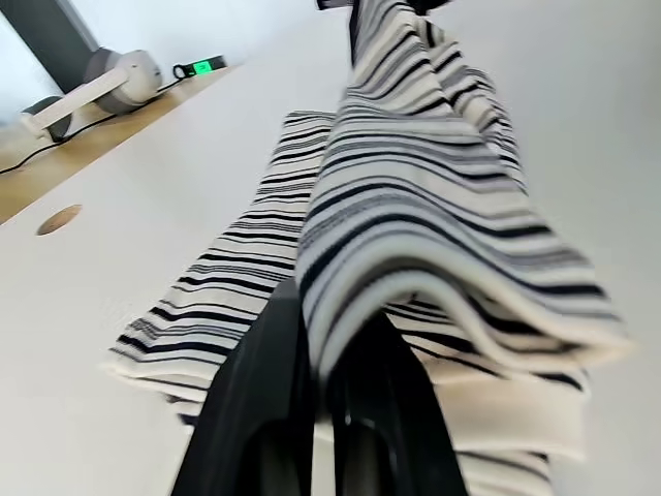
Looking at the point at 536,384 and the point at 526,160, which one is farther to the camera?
the point at 526,160

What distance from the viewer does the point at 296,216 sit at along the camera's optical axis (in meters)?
0.181

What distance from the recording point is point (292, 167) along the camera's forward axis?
226 millimetres

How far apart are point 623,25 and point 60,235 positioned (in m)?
0.563

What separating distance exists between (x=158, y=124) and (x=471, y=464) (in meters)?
0.561

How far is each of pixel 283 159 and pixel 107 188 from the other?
22.3cm

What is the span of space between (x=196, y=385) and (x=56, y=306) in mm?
155

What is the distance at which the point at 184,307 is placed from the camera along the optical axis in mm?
152

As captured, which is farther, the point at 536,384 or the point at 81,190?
the point at 81,190

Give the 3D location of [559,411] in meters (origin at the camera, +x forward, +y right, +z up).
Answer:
(0.088, 0.064, -0.041)

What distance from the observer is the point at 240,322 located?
0.445 ft

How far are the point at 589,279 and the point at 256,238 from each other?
153mm

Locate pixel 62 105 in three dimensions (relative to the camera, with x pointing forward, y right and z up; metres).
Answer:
(0.592, -0.515, 0.304)

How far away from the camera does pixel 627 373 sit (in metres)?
0.097

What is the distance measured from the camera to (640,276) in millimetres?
118

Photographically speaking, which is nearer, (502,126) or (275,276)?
(275,276)

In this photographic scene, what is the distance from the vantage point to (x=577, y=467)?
8.6 centimetres

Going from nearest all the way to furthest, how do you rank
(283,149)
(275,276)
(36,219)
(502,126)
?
(275,276)
(502,126)
(283,149)
(36,219)

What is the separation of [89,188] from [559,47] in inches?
19.76

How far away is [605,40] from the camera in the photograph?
0.889ft

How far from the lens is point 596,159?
0.554 feet

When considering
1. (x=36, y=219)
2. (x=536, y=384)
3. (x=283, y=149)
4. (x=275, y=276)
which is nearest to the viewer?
(x=536, y=384)

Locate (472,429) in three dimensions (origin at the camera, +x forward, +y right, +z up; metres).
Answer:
(0.089, 0.040, -0.047)
